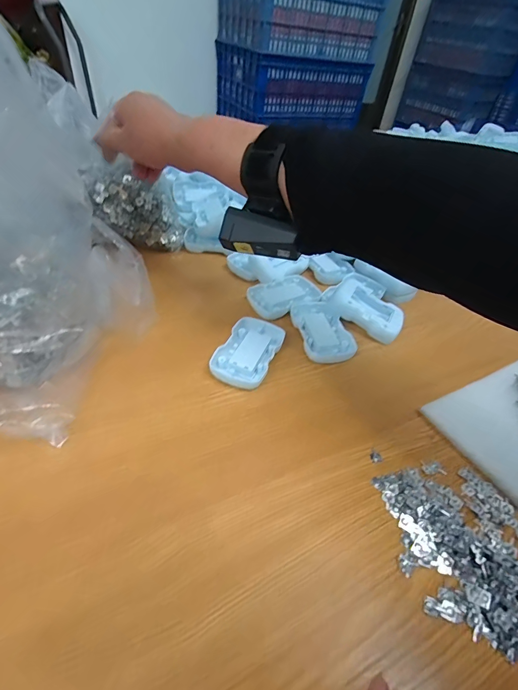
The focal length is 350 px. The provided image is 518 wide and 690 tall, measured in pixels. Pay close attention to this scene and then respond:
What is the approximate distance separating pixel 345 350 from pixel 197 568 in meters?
0.243

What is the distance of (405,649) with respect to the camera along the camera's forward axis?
0.208m

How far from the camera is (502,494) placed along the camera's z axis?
0.940 ft

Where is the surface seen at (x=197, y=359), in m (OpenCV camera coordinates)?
(-0.067, 0.016, 0.386)

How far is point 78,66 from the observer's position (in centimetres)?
199.7

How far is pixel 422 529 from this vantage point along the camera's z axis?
0.843 feet

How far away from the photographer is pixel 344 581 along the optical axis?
0.755ft

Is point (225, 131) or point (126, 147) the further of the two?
point (126, 147)

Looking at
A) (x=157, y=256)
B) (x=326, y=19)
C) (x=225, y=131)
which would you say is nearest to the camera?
(x=225, y=131)

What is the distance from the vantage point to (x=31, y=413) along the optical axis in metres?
0.272

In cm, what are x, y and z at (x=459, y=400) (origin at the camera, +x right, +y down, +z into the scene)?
(19.7, 5.4, 34.7)

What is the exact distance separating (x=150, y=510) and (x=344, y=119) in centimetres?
251.5

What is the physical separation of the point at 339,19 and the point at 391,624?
2283 mm

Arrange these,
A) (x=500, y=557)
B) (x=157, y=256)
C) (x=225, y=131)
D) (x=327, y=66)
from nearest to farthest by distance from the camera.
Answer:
1. (x=500, y=557)
2. (x=225, y=131)
3. (x=157, y=256)
4. (x=327, y=66)

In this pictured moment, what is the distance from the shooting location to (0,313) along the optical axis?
0.900ft

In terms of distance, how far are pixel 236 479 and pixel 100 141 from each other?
388 millimetres

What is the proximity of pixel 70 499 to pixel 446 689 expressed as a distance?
0.846ft

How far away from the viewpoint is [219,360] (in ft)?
1.141

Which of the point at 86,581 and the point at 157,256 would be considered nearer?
the point at 86,581

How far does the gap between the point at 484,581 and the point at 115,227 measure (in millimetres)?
516

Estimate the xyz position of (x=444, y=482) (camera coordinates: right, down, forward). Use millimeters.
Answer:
(151, 113, 288)

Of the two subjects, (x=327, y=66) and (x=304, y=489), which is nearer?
(x=304, y=489)

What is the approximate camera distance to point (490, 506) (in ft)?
0.915
